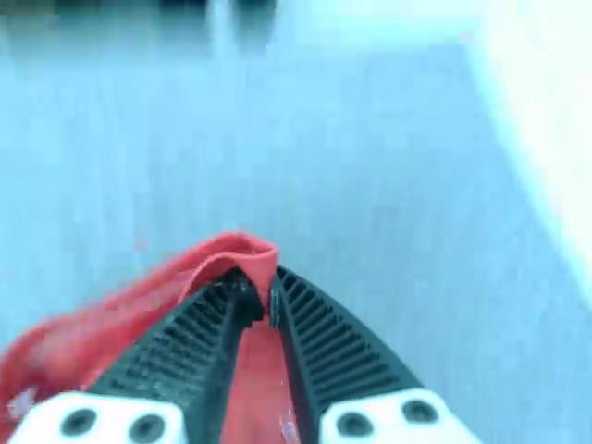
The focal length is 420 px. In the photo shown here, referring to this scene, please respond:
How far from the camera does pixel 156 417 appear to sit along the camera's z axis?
73 mm

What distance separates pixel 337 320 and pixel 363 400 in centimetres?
2.7

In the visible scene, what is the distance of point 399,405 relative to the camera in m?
0.08

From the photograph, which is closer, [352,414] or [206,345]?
[352,414]

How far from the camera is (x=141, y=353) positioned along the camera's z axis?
90mm

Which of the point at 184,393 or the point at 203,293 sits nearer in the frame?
the point at 184,393

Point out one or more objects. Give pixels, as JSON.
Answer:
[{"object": "red shirt", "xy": [120, 325]}]

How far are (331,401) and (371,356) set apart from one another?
0.57 inches

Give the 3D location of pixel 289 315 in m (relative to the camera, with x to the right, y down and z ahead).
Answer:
(0.000, 0.025, 0.105)

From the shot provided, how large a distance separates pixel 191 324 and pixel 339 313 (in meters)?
0.04

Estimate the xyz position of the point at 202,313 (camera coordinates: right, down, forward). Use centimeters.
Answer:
(-2.3, 2.5, 10.7)

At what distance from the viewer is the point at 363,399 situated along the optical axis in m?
0.08

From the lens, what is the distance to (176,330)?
3.81 inches

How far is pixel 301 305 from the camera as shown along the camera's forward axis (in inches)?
4.38

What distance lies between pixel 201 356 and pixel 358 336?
0.117 feet

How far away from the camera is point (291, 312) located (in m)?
0.11

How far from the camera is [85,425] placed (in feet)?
0.24
